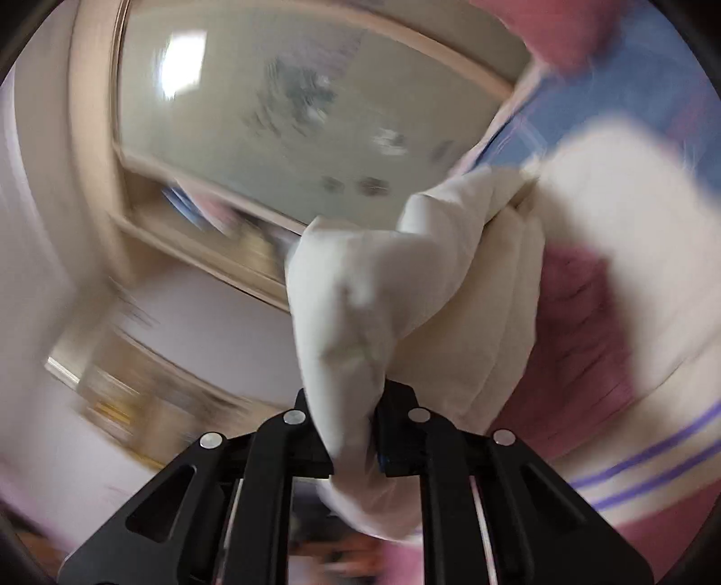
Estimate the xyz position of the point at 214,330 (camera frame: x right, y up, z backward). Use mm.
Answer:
(-1155, -302, -2039)

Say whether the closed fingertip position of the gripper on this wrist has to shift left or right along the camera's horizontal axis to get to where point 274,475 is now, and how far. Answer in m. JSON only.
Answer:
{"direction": "left", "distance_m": 0.020}

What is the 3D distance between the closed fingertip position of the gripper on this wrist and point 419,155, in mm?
781

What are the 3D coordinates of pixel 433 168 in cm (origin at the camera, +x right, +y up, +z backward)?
(23.4, 38.2, -75.8)

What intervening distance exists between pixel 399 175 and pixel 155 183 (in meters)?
1.430

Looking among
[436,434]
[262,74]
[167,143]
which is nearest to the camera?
[436,434]

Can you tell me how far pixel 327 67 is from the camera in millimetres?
583

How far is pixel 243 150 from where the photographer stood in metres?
0.831

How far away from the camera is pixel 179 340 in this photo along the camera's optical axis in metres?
1.862

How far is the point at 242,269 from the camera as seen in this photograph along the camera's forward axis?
1401mm

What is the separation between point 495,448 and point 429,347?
55 mm

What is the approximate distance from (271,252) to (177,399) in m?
1.491

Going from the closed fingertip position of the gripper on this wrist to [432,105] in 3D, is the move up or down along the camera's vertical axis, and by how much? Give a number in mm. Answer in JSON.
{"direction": "up", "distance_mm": 555}

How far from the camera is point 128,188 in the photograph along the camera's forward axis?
41.28 inches

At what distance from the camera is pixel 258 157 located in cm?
84.5

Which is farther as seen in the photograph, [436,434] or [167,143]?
[167,143]

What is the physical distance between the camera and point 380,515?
0.294 feet

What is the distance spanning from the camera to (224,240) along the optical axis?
1431 millimetres

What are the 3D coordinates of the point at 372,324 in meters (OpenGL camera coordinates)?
(0.005, -0.009, -0.081)

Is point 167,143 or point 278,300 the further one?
point 278,300

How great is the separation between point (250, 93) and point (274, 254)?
0.738 metres

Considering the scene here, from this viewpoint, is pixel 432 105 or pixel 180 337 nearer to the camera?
pixel 432 105

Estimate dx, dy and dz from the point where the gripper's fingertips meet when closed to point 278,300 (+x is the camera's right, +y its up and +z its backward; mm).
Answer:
(-399, 1, -1260)

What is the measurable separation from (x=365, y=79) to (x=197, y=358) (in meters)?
2.086

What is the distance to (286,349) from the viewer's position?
2213mm

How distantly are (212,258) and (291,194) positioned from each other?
0.724 metres

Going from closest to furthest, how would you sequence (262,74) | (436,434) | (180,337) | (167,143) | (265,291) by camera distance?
(436,434), (262,74), (167,143), (265,291), (180,337)
